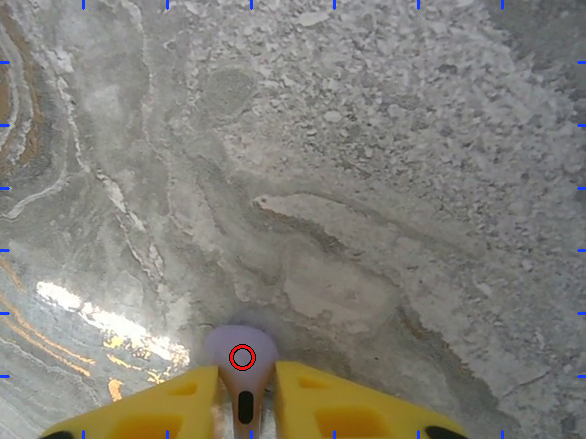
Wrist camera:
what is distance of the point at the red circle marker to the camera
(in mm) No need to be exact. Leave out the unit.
93
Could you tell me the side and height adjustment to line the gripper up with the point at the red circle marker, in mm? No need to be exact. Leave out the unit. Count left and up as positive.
(+1, +6)
